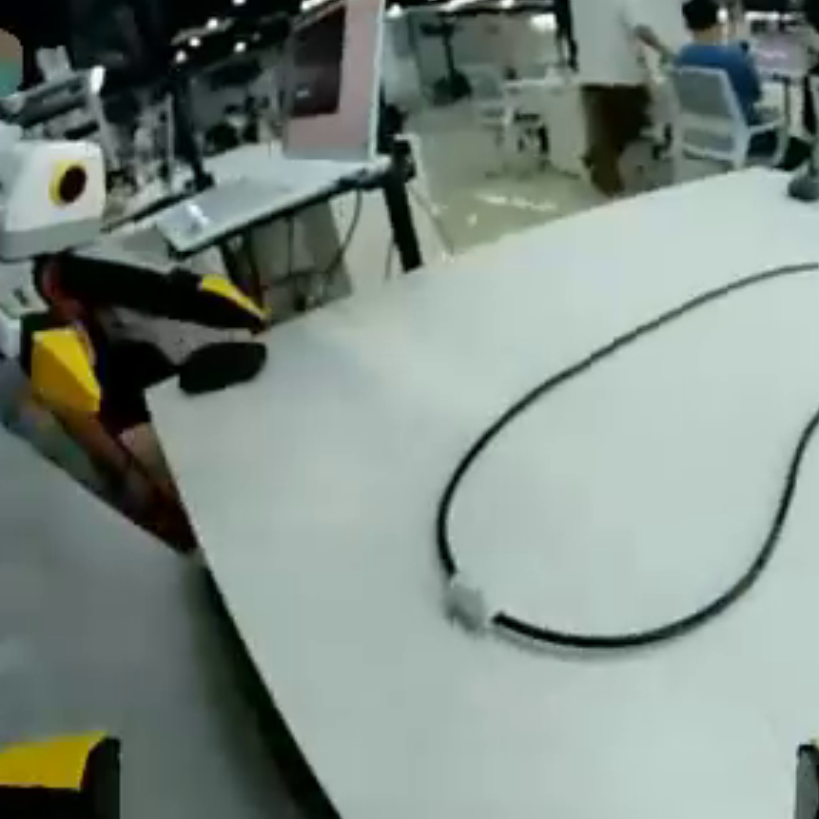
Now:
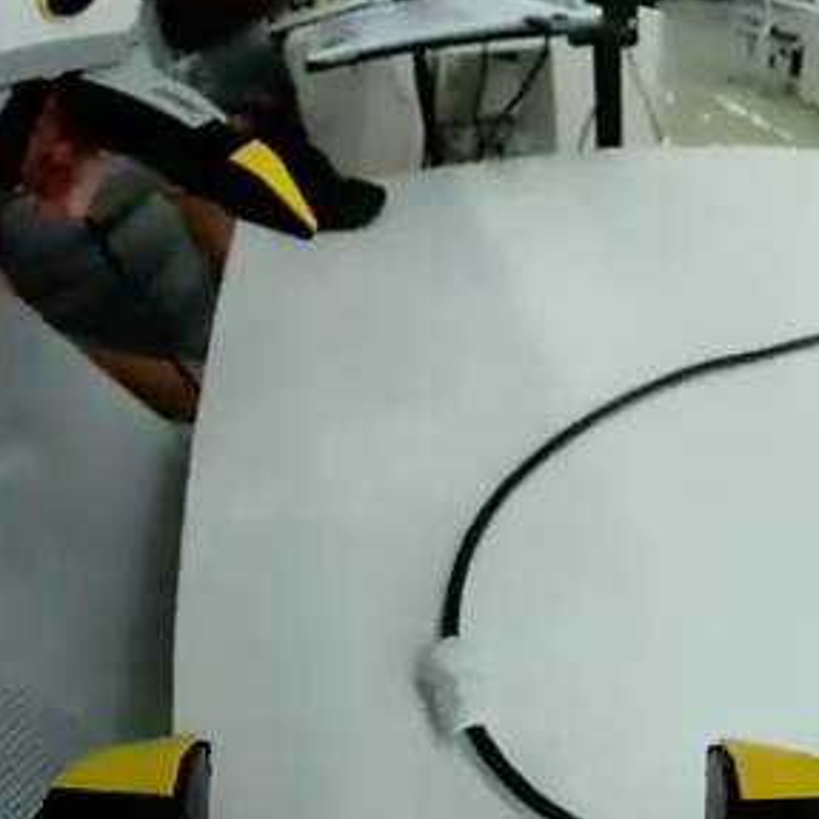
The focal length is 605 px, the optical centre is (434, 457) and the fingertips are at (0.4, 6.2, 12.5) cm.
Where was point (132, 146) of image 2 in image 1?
[119, 299]
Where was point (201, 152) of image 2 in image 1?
[175, 290]
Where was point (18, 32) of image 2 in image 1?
[38, 215]
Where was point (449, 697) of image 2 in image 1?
[474, 606]
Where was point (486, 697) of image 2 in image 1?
[495, 598]
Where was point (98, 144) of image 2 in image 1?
[91, 303]
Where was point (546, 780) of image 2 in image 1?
[559, 630]
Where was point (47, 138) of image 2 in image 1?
[53, 301]
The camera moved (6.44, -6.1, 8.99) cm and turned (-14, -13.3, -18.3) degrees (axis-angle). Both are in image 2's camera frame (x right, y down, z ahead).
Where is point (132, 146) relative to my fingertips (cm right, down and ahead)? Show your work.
Match in image 1: (119, 299)
Lens distortion: too large to triangulate
Depth ≈ 20.6 cm
Right of the camera ≈ -12.6 cm
Down from the camera ≈ -13.0 cm
From the fingertips = (right, down, depth) - fingertips = (-12.6, -13.0, 20.6) - (0.4, 6.2, 12.5) = (-13.0, -19.2, 8.1) cm
Would the fingertips close on that exact spot? no
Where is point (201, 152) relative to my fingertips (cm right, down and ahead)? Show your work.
Match in image 1: (175, 290)
Lens distortion: noticeable, but triangulation still works here
Without the rotation = (175, 290) rotated by (14, 13.3, 18.3) degrees = (398, 76)
Disparity in x = 398 - 201 = 197 px
Pixels from centre = 398 - 434 = -36 px
Depth = (focal length · move right - pixels from centre · move ahead) / disparity = (605 · 6.44 - (-36) · 8.99) / 197 = (3896.2 - (-323.64)) / 197 = 4219.84 / 197 = 21.4 cm
Right of the camera ≈ -9.6 cm
Down from the camera ≈ -12.6 cm
From the fingertips = (right, down, depth) - fingertips = (-9.6, -12.6, 21.4) - (0.4, 6.2, 12.5) = (-10.0, -18.8, 8.9) cm
Would the fingertips close on that exact spot? no
